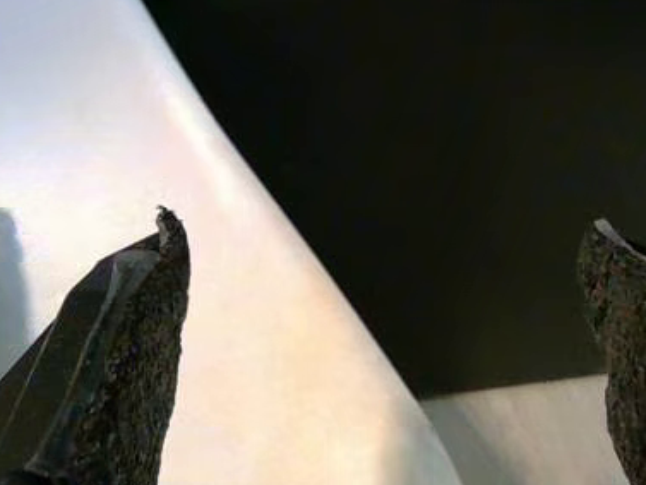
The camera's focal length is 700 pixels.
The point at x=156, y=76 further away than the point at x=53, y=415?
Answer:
Yes.
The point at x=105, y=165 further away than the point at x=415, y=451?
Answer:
Yes.
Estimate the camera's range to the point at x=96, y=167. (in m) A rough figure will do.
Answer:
0.34 metres.
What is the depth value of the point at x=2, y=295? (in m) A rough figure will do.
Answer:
0.31 metres.
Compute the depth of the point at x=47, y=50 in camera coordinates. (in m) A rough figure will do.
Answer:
0.35 metres.
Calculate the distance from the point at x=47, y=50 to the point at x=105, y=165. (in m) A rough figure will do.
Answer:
0.07 metres.
